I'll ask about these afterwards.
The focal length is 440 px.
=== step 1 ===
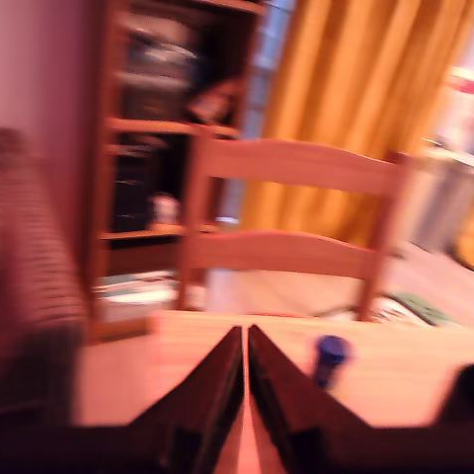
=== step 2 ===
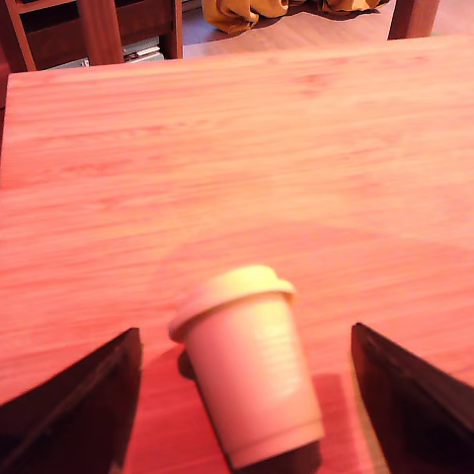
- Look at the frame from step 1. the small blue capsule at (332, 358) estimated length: 4.9 cm.
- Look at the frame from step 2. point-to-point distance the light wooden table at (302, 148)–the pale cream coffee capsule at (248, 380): 12.2 cm.
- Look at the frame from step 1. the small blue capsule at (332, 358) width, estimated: 2.5 cm.
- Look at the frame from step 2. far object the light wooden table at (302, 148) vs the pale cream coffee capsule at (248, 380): The light wooden table.
